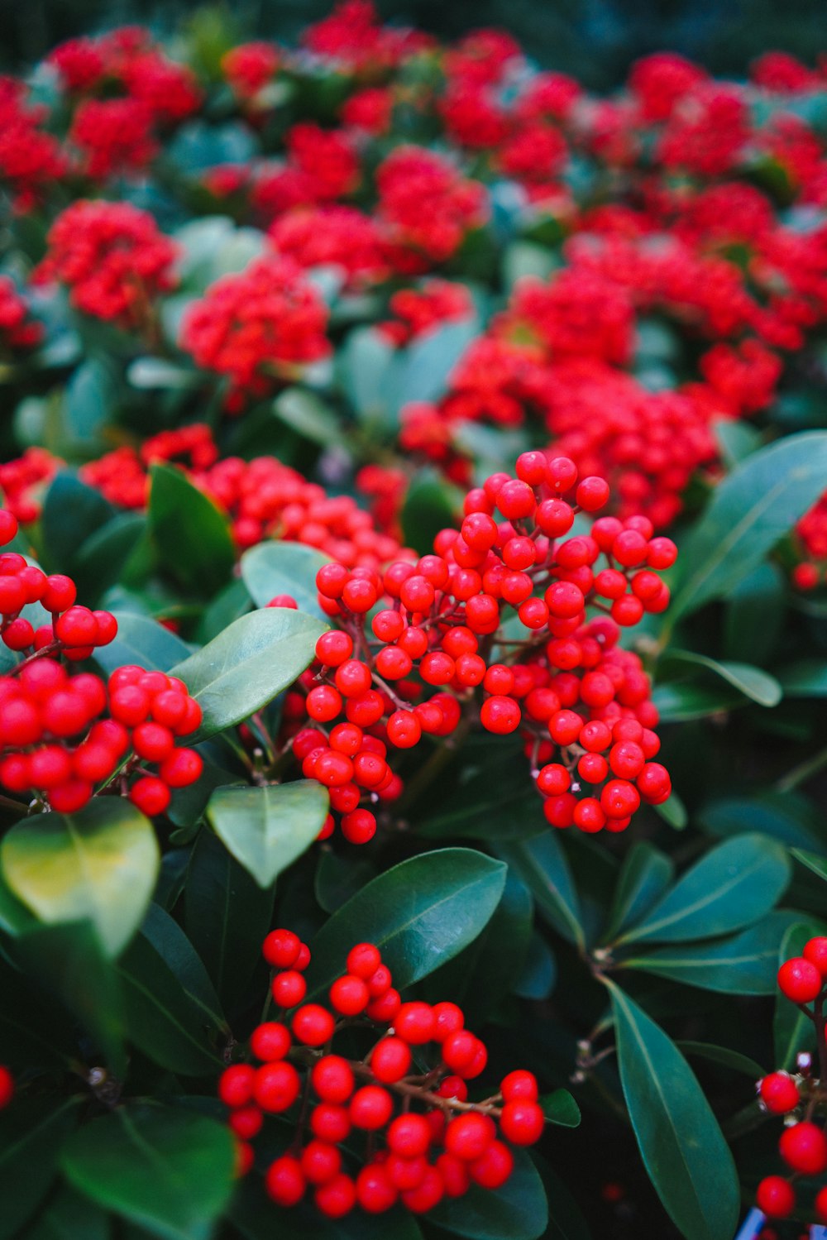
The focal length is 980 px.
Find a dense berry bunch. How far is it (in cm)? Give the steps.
Position in the image: (487, 665)
Opposite edges: (294, 743), (673, 561)
Size in pixels = √((673 − 294)² + (743 − 561)²) = 420 px
True size ≈ 9.2 cm
Depth = focal length × true size / size in pixels = 980 × 9.2 / 420 = 21.5 cm
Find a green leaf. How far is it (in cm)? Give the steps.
Position in the image: (413, 916)
Opposite edges: (307, 974), (504, 868)
Size in pixels = √((504 − 307)² + (974 − 868)²) = 224 px
True size ≈ 4.8 cm
Depth = focal length × true size / size in pixels = 980 × 4.8 / 224 = 21.0 cm
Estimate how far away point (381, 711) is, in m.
0.202
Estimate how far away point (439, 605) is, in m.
0.214
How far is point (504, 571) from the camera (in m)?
0.210
